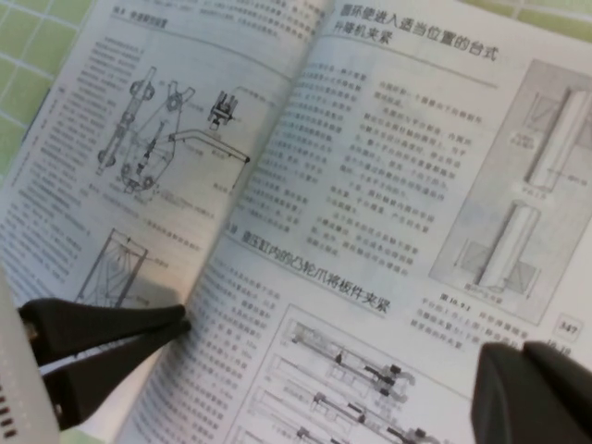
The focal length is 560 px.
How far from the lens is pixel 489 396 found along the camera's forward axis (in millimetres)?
108

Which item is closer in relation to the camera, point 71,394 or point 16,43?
point 71,394

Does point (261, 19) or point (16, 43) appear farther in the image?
point (16, 43)

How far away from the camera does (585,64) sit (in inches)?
9.49

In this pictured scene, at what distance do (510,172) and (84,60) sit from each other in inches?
10.97

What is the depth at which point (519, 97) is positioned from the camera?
243mm

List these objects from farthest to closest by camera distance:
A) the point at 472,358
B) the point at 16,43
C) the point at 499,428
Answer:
the point at 16,43
the point at 472,358
the point at 499,428

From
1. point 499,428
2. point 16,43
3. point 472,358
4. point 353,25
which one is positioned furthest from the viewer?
point 16,43

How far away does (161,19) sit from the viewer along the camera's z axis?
0.347 metres

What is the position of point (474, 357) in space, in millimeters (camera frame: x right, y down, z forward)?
(71, 49, 223)

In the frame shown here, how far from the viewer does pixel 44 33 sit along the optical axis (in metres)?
0.402

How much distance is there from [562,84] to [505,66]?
2.5 cm

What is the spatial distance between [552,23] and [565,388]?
0.209 m

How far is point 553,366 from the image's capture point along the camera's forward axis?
10.4 centimetres

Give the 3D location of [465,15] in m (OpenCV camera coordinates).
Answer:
(0.079, -0.101, 0.259)

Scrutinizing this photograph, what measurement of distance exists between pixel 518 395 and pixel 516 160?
0.165 metres

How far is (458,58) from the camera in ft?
0.832

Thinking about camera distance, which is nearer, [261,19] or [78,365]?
[78,365]

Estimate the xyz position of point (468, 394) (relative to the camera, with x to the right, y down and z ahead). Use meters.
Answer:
(0.068, 0.063, 0.222)

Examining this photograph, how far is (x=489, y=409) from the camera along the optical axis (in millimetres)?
108

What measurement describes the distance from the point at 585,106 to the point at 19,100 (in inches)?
13.90

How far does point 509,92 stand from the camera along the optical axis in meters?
0.244

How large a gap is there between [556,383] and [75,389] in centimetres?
18.8
